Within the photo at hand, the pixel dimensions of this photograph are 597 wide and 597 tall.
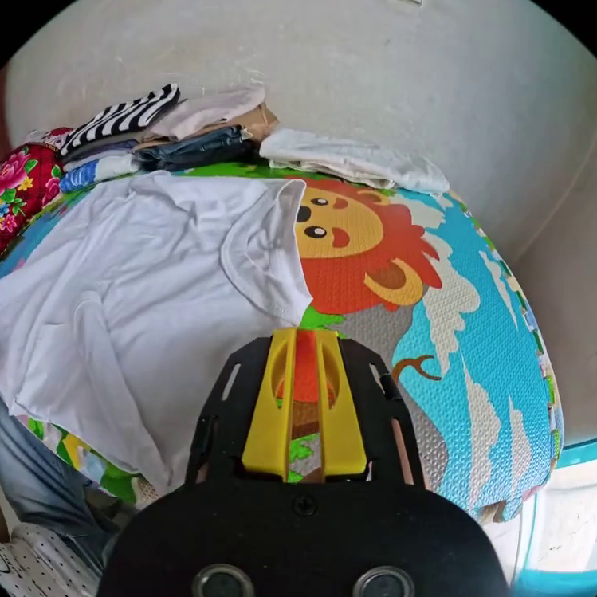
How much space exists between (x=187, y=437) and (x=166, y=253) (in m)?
0.28

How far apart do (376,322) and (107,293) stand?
400 millimetres

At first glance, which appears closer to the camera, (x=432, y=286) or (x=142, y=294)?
(x=142, y=294)

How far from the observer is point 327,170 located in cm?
59.3

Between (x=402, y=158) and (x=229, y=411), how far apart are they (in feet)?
2.84

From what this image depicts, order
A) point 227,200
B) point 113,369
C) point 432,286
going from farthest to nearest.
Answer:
point 227,200 > point 432,286 > point 113,369

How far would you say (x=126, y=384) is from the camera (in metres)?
0.20

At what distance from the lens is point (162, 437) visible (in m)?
0.18

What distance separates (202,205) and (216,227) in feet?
0.30

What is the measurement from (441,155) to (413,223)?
0.78 metres

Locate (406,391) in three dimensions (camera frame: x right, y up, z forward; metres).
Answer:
(0.125, -0.103, 0.224)

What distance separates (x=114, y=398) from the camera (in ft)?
0.63

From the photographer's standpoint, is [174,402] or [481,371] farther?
[481,371]

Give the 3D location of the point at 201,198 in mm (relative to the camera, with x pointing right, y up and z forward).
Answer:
(-202, 213, 431)

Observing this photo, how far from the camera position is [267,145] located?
56.5 cm

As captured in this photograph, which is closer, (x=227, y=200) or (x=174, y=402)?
(x=174, y=402)

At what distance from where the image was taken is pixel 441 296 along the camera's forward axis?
1.063ft

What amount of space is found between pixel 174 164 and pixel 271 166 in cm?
32.6

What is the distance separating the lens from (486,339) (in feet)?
0.90

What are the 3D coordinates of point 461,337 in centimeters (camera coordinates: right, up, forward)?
(23.9, -4.9, 27.6)

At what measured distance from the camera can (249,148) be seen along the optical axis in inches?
24.95

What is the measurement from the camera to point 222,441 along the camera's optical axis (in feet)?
0.19

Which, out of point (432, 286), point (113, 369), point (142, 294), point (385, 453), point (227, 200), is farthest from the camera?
point (227, 200)
